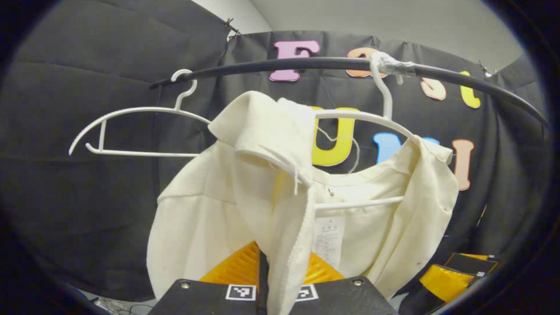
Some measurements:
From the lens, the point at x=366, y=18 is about 152.8 centimeters away.
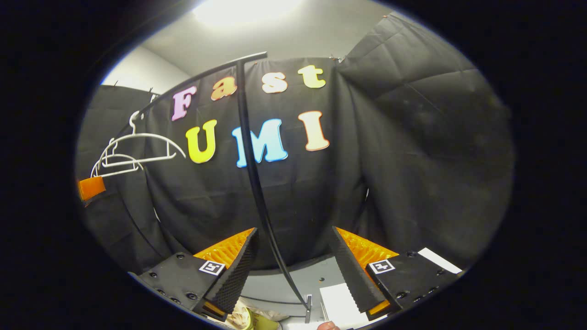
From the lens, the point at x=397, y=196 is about 55.9 centimeters away.
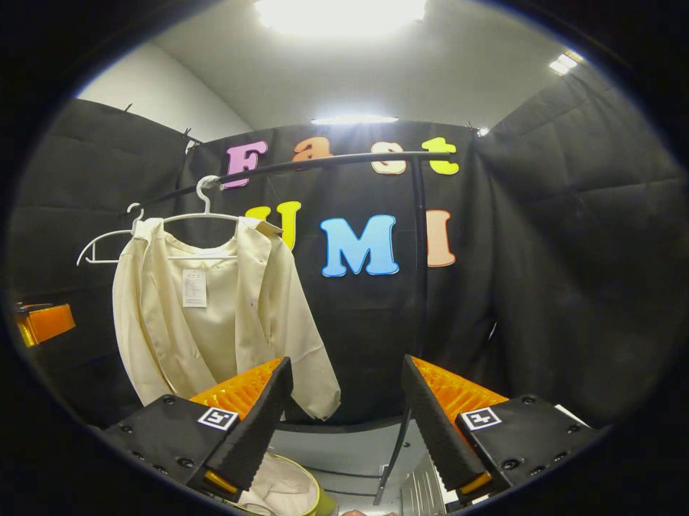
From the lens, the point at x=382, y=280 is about 100.8 centimeters away.
